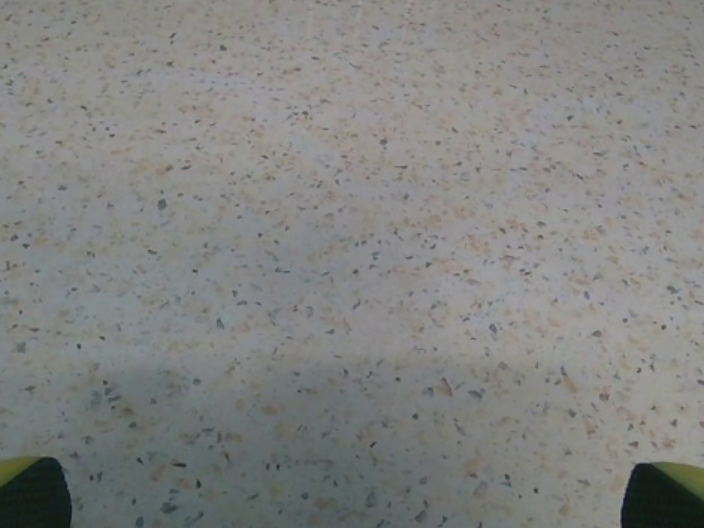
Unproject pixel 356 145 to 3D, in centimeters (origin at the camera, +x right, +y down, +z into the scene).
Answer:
(0.2, -5.0, 24.8)

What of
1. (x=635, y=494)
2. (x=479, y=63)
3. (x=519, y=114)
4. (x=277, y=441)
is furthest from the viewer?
(x=479, y=63)

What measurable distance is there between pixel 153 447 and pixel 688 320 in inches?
7.18

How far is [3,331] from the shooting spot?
177mm

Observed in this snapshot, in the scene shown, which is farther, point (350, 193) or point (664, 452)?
point (350, 193)

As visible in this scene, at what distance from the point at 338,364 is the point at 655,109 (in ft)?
0.695

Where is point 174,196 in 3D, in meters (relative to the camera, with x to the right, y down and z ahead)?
(-0.067, -0.025, 0.219)

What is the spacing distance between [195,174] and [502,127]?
137 mm

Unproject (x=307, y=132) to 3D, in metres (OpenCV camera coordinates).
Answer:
(-0.019, -0.056, 0.250)

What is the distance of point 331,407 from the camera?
0.172 metres

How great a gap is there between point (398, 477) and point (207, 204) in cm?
12.1

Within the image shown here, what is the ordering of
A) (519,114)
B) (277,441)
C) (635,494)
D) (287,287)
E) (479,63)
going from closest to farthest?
1. (635,494)
2. (277,441)
3. (287,287)
4. (519,114)
5. (479,63)

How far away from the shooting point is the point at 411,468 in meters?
0.163

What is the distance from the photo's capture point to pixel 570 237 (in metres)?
0.226

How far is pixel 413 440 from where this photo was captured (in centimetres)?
16.8

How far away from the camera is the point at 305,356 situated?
0.182 m

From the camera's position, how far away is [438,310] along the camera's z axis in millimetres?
198

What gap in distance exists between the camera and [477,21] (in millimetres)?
323

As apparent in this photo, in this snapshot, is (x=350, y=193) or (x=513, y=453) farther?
(x=350, y=193)

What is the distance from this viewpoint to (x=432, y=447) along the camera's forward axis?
0.167 m

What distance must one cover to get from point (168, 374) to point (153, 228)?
0.199ft

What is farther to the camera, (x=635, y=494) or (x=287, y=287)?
(x=287, y=287)

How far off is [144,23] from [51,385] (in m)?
0.202
